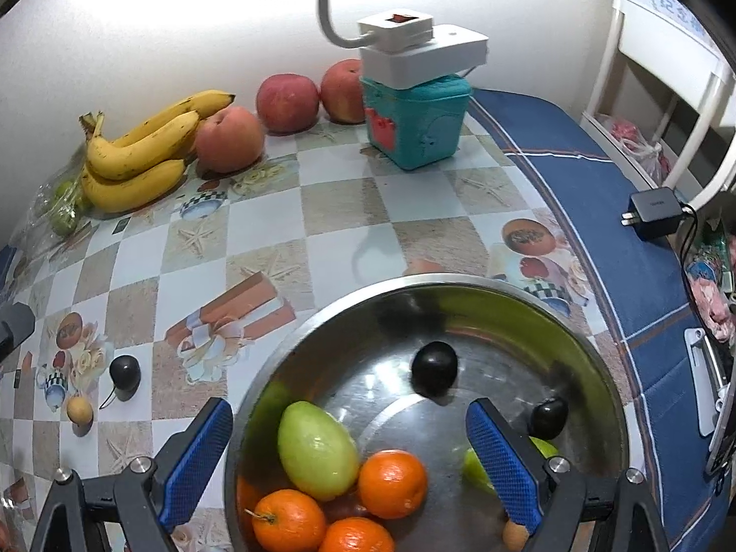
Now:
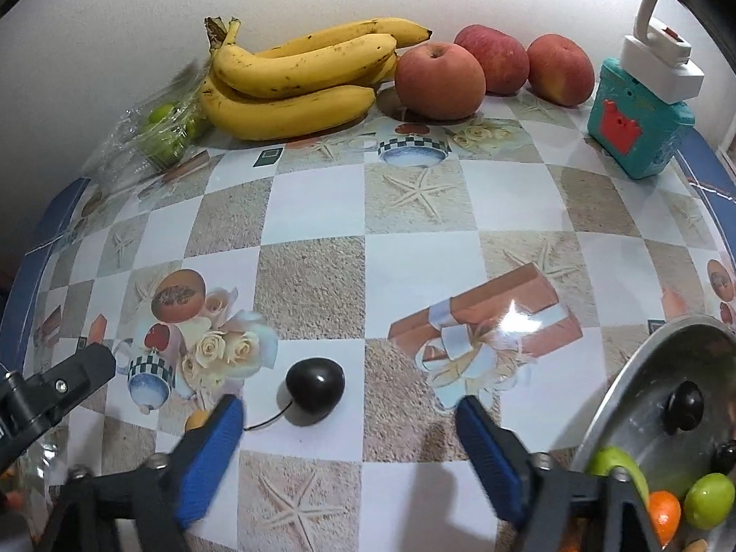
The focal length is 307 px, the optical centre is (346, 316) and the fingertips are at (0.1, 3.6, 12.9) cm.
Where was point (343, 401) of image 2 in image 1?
[141, 382]
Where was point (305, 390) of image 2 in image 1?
[116, 375]
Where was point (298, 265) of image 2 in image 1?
[126, 301]
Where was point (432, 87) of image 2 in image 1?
[213, 151]
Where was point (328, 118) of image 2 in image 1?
[155, 190]
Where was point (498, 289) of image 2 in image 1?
[231, 296]
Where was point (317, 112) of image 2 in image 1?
[147, 187]
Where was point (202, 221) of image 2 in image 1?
[82, 278]
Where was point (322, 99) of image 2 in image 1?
[149, 176]
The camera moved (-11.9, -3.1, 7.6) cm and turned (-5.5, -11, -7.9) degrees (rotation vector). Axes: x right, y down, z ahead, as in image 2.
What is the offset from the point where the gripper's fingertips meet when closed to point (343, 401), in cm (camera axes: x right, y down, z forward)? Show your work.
In image 1: (141, 382)
Lens distortion: too large to triangulate
Estimated depth ~ 14.7 cm
Right of the camera = (x - centre x) * depth / focal length = (343 - 346) * 14.7 / 307 = -0.1 cm
Down from the camera = (y - centre y) * depth / focal length = (401 - 316) * 14.7 / 307 = 4.1 cm
From the fingertips = (right, down, depth) - fingertips = (-0.1, 4.1, 14.7) - (0.1, 3.6, 12.9) = (-0.2, 0.5, 1.8) cm
Between the fingers? no
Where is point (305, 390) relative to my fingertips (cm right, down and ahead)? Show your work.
In image 1: (116, 375)
Lens distortion: too large to triangulate
Estimated depth ~ 13.3 cm
Right of the camera = (x - centre x) * depth / focal length = (305 - 346) * 13.3 / 307 = -1.8 cm
Down from the camera = (y - centre y) * depth / focal length = (390 - 316) * 13.3 / 307 = 3.2 cm
From the fingertips = (right, down, depth) - fingertips = (-1.8, 3.2, 13.3) - (0.1, 3.6, 12.9) = (-1.9, -0.4, 0.4) cm
Between the fingers? yes
